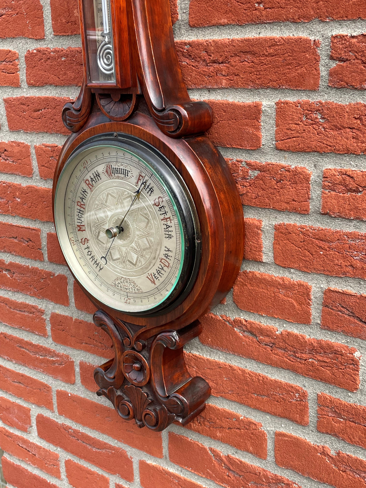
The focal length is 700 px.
**So how far away from us is the silvered barometer dial in this picture? Reply in plain English.**
About 758 millimeters.

**How far into the scene is the point at (312, 241), counting from the camera? Reply in plain English.**
It's 716 millimeters away.

**i need the depth for the carved shell motif at (116, 106)
Reply in plain English.**
It's roughly 744 millimeters from the lens.

**Quick one: depth of the brick at (284, 350)? Reply in plain English.**
Around 763 millimeters.

**Let me know the depth of the barometer needle. Reply in plain English.**
It's 762 millimeters away.

**distance camera the carved rosette
Reply in plain English.**
The carved rosette sits about 804 millimeters away.

